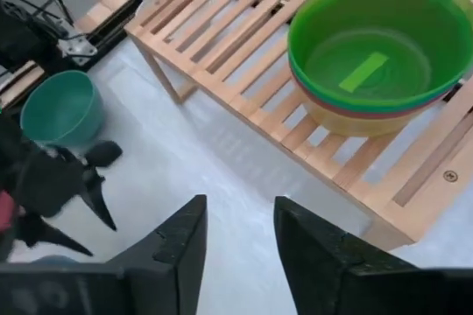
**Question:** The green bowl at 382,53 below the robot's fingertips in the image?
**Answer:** nope

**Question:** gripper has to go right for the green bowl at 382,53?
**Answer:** yep

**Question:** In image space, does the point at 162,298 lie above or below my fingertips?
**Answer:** below

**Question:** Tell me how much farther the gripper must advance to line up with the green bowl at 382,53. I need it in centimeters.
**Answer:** roughly 15.0 cm

